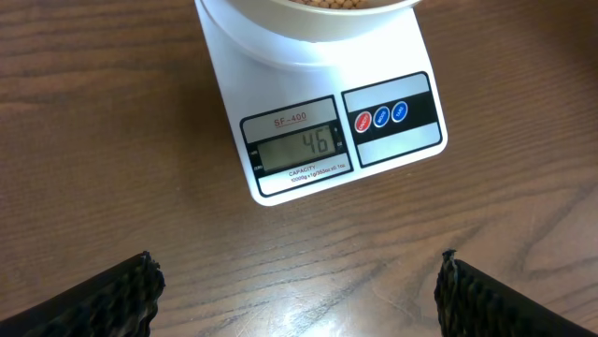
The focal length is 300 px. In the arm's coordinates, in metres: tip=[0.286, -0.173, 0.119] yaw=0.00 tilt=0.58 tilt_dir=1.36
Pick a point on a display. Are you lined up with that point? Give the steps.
Display: pixel (302, 146)
Where the gripper would land: (275, 235)
Gap right in the image: about 0.016 m
Gap up in the image: about 0.061 m
Image right, in the arm's axes = (cos(yaw), sin(yaw)) = (cos(0.00), sin(0.00)) = (1.000, 0.000)
Image up, in the arm's axes = (-sin(yaw), cos(yaw)) = (0.000, 1.000)
Move = gap right * image right + gap up * image up = 0.016 * (1.000, 0.000) + 0.061 * (0.000, 1.000) = (0.016, 0.061) m
Goal = tip + move = (0.286, -0.173) + (0.016, 0.061) = (0.302, -0.112) m
Length of the move = sqrt(0.016^2 + 0.061^2) = 0.063 m
Lined up (within 0.02 m)? 0.063 >= 0.02, so no
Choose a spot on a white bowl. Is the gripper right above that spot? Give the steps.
White bowl: pixel (304, 22)
Where the gripper would land: (275, 235)
Gap right in the image: about 0.006 m
Gap up in the image: about 0.106 m
Image right, in the arm's axes = (cos(yaw), sin(yaw)) = (cos(0.00), sin(0.00)) = (1.000, 0.000)
Image up, in the arm's axes = (-sin(yaw), cos(yaw)) = (0.000, 1.000)
Move = gap right * image right + gap up * image up = 0.006 * (1.000, 0.000) + 0.106 * (0.000, 1.000) = (0.006, 0.106) m
Goal = tip + move = (0.286, -0.173) + (0.006, 0.106) = (0.292, -0.067) m
Length of the move = sqrt(0.006^2 + 0.106^2) = 0.106 m
Lined up (within 0.02 m)? 0.106 >= 0.02, so no
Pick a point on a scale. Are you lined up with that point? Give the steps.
Scale: pixel (333, 102)
Where the gripper would land: (275, 235)
Gap right in the image: about 0.036 m
Gap up in the image: about 0.092 m
Image right, in the arm's axes = (cos(yaw), sin(yaw)) = (cos(0.00), sin(0.00)) = (1.000, 0.000)
Image up, in the arm's axes = (-sin(yaw), cos(yaw)) = (0.000, 1.000)
Move = gap right * image right + gap up * image up = 0.036 * (1.000, 0.000) + 0.092 * (0.000, 1.000) = (0.036, 0.092) m
Goal = tip + move = (0.286, -0.173) + (0.036, 0.092) = (0.322, -0.081) m
Length of the move = sqrt(0.036^2 + 0.092^2) = 0.099 m
Lined up (within 0.02 m)? 0.099 >= 0.02, so no
